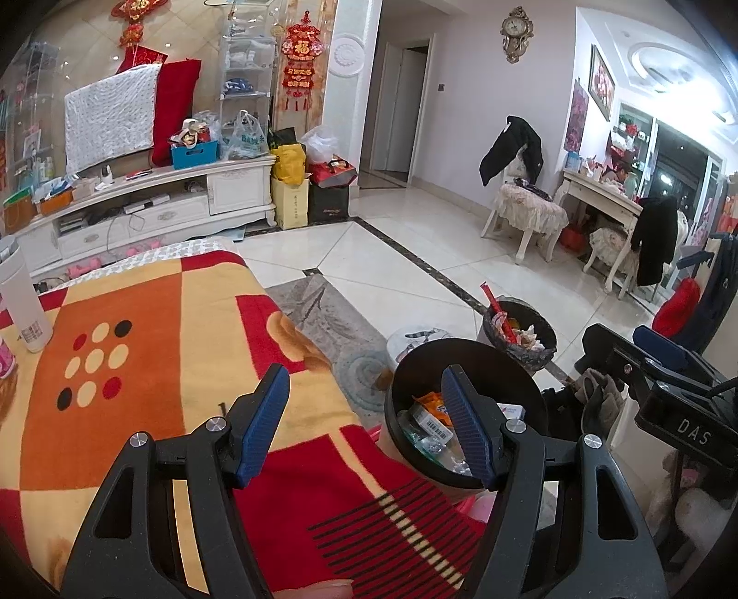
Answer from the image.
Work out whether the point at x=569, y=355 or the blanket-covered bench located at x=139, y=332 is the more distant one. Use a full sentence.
Of the pair the point at x=569, y=355 and the blanket-covered bench located at x=139, y=332, the one farther out is the point at x=569, y=355.
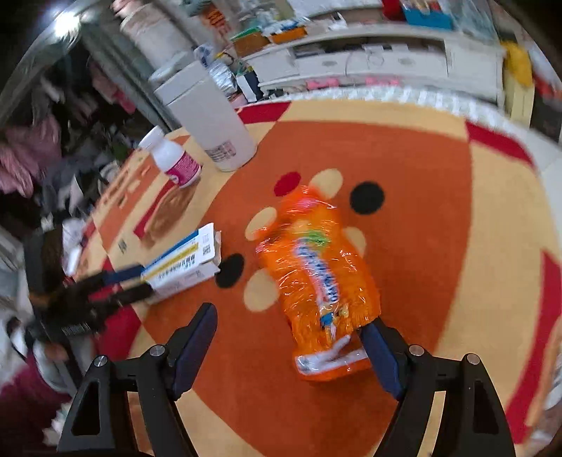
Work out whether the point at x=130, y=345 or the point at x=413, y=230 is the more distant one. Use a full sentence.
Of the pair the point at x=130, y=345 and the point at x=413, y=230, the one farther out is the point at x=130, y=345.
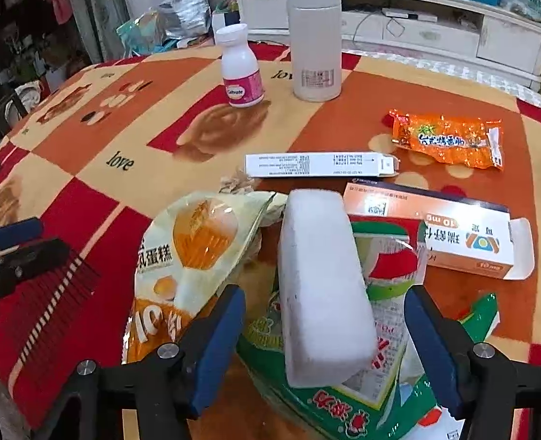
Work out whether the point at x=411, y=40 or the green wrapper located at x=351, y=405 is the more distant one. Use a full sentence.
Of the pair the point at x=411, y=40 and the green wrapper located at x=351, y=405, the one farther out is the point at x=411, y=40.
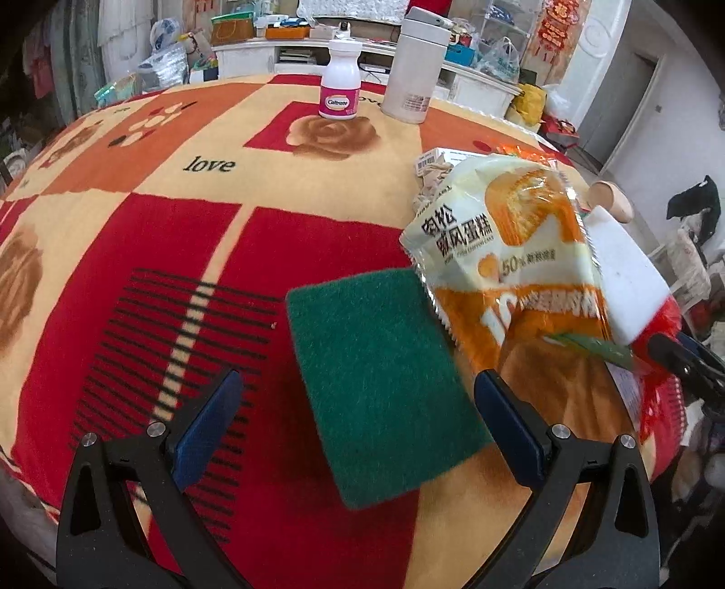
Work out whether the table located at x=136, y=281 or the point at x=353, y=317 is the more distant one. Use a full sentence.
Of the pair the table located at x=136, y=281 and the point at x=353, y=317, the one farther out is the table located at x=136, y=281.
